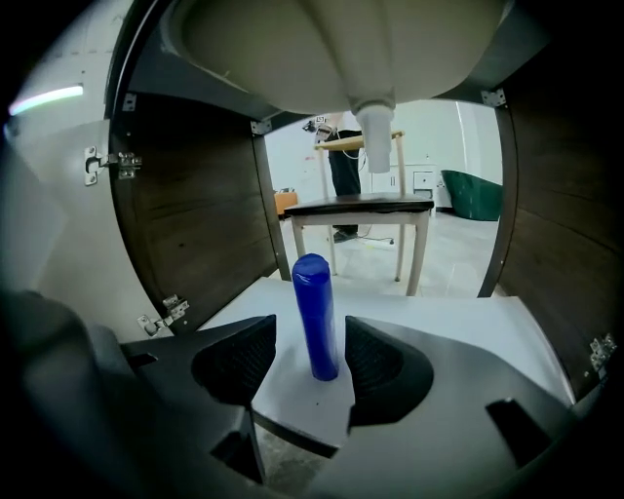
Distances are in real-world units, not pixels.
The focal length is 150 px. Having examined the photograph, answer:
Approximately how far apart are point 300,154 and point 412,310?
3246mm

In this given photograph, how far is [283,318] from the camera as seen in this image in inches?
11.65

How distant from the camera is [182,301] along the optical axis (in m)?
0.244

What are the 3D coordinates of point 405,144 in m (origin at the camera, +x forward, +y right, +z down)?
(1.965, 1.584, -1.735)

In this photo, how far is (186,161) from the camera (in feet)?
0.774

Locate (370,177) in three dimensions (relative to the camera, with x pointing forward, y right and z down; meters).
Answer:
(1.931, 0.848, -0.989)

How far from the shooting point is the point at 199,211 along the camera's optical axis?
0.282 m

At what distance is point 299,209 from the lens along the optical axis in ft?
1.300

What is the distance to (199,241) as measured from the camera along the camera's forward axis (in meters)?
0.287

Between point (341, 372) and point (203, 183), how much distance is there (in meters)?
0.456

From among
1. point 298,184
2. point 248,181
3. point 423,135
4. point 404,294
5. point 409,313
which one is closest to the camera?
point 409,313

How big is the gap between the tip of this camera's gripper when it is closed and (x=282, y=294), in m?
0.286

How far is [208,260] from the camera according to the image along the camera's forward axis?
30.8 cm

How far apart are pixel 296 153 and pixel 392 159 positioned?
6.138 ft

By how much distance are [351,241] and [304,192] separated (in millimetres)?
1738

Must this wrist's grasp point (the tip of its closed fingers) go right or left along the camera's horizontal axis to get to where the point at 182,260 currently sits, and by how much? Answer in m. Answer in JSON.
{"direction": "left", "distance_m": 0.267}

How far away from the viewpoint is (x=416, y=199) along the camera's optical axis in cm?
30.3

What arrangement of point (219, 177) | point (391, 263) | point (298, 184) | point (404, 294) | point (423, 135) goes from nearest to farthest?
point (219, 177)
point (404, 294)
point (391, 263)
point (423, 135)
point (298, 184)

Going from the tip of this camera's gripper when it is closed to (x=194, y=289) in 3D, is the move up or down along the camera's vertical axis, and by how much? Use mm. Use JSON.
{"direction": "down", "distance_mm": 46}

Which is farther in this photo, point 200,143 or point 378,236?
point 378,236

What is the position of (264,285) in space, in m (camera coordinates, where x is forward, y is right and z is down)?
(0.424, -0.144, 0.118)

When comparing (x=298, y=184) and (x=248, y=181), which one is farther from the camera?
(x=298, y=184)

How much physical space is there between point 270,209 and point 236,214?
14.5cm

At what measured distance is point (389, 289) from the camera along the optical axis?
652 mm

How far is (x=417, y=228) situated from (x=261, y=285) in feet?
1.478

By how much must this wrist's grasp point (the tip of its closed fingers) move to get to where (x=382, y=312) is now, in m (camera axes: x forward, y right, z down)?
(0.158, 0.148, 0.080)
